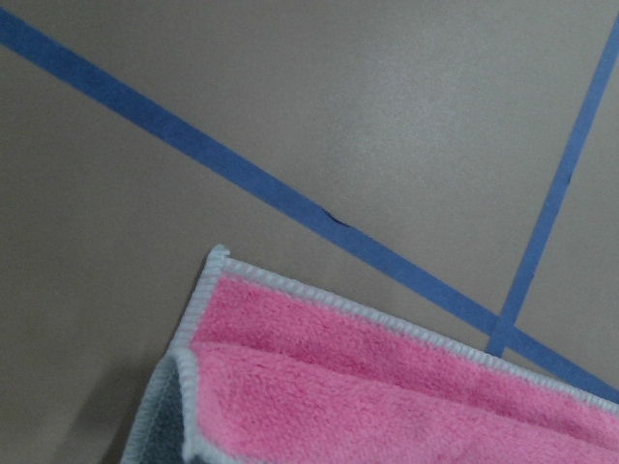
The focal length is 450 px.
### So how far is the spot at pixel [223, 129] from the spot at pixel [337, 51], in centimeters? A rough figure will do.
6 cm

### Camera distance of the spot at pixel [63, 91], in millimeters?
149 mm

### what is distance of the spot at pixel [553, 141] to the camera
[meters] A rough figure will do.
0.22 m

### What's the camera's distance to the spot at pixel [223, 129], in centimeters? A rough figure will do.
17 cm

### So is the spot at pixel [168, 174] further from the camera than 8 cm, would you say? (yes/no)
yes

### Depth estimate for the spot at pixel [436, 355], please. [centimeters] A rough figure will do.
19 cm

